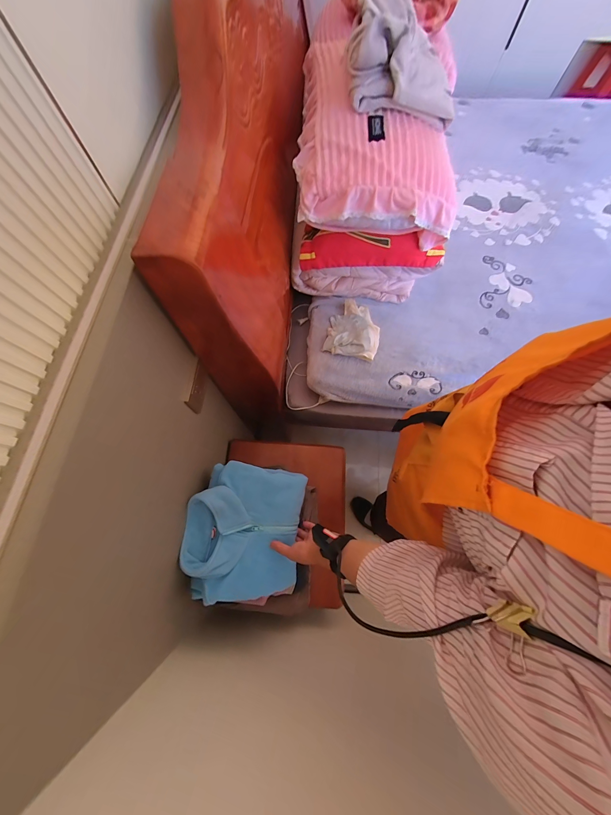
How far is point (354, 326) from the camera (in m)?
0.919
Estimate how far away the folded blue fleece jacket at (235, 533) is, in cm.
63.7
